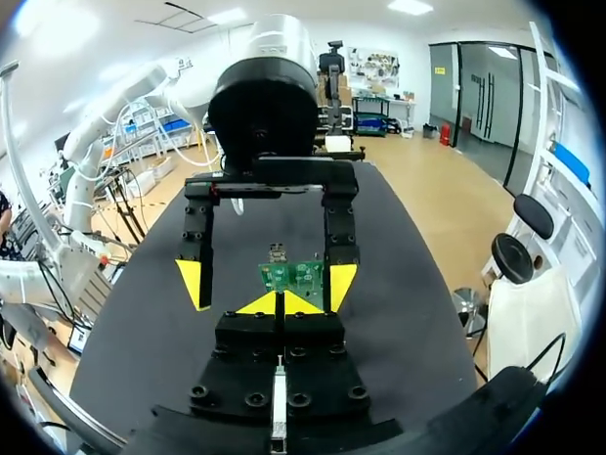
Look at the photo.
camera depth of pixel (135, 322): 251 millimetres
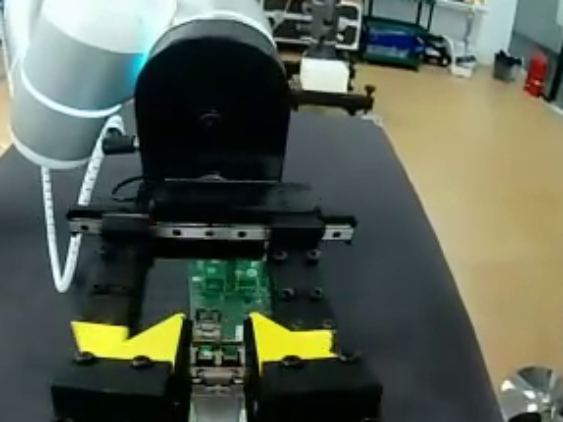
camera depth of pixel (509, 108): 3150 millimetres
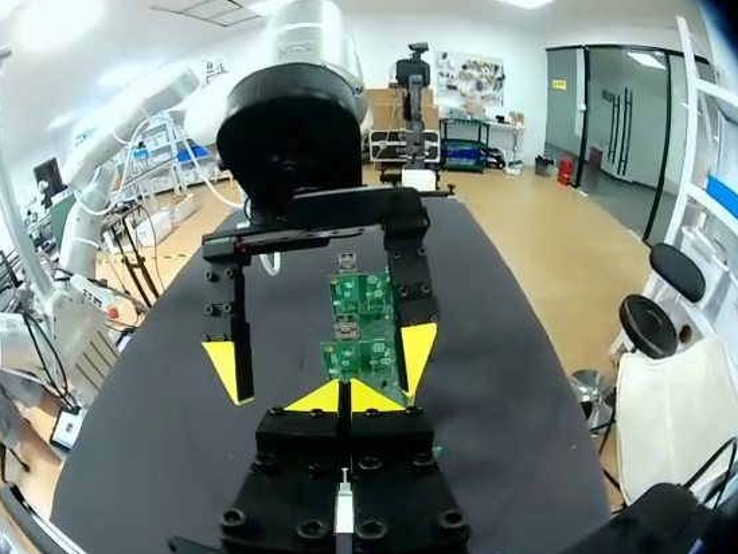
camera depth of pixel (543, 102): 3165 millimetres
